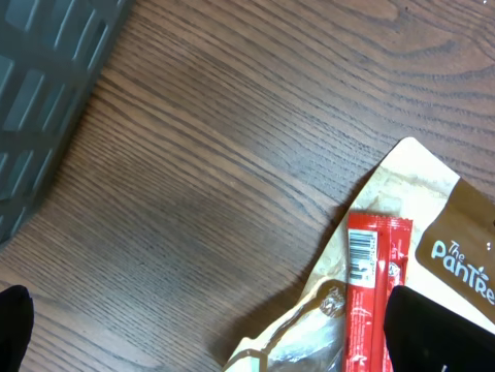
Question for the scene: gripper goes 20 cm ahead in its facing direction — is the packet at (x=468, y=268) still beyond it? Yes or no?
No.
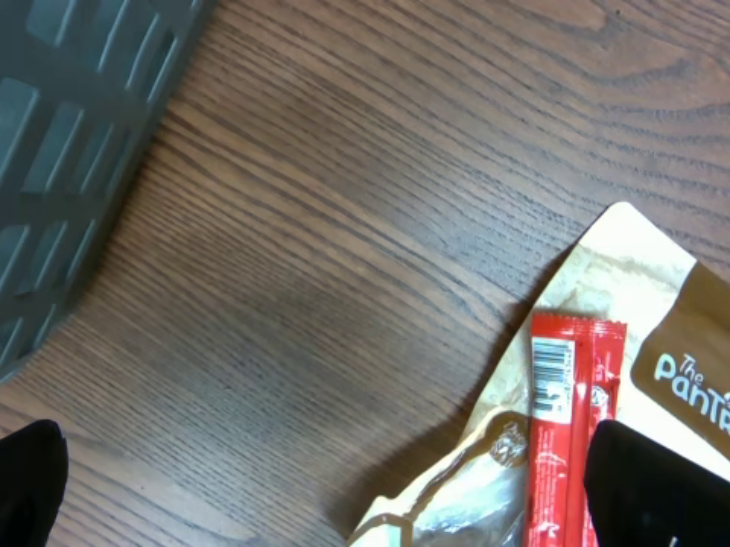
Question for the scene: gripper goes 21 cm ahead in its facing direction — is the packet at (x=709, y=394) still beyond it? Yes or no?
No.
